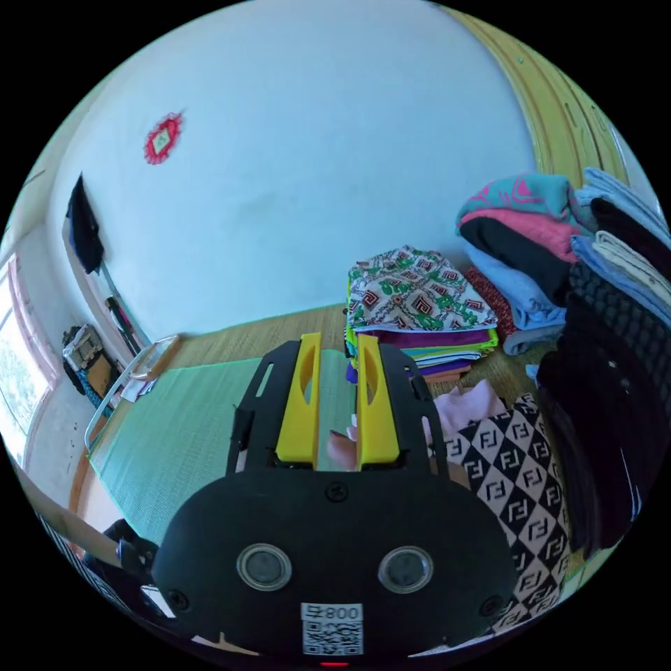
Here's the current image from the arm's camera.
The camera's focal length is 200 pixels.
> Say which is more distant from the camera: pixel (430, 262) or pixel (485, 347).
Pixel (430, 262), I'd say.
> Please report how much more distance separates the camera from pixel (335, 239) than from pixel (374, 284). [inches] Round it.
About 14 inches further away.
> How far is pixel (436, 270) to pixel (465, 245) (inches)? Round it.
Straight line: 11 inches.
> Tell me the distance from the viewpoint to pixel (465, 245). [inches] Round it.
It's roughly 26 inches from the lens.
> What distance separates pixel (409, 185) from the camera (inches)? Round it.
Its depth is about 26 inches.
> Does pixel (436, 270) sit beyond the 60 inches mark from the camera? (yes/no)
no
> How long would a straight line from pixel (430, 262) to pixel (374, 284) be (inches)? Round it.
Somewhere around 11 inches.
